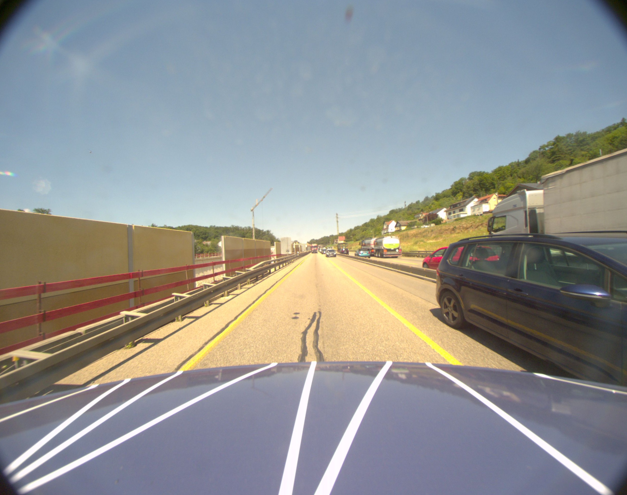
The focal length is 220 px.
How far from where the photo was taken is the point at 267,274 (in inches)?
578

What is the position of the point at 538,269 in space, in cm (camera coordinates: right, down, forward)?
(364, 35, 359)

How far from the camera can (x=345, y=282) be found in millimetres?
10727

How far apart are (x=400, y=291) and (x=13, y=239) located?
38.2 ft

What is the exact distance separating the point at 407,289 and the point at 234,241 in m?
17.9

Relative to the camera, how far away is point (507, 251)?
11.5ft

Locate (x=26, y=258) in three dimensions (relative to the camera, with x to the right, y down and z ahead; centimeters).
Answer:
(-805, 31, 627)

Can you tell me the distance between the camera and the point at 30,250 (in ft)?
20.9

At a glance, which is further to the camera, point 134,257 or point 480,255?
point 134,257

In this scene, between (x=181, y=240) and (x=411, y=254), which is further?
(x=411, y=254)

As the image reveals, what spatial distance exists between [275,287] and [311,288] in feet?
5.49

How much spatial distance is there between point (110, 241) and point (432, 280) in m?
11.3

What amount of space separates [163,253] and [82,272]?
4.09 metres

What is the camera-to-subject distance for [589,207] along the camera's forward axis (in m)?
7.12

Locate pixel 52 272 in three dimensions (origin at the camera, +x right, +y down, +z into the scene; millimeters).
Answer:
(-8000, 777, 6858)

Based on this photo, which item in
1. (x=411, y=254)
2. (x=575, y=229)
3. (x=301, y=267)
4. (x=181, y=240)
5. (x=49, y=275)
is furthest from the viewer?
(x=411, y=254)

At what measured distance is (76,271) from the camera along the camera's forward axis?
24.6 ft

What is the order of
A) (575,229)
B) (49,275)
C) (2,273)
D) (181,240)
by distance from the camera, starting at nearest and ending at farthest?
(2,273), (49,275), (575,229), (181,240)

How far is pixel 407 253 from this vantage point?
30834 mm

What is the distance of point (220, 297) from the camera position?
21.1ft

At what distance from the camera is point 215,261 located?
64.4 meters

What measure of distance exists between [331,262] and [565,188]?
63.2ft

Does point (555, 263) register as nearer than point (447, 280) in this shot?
Yes
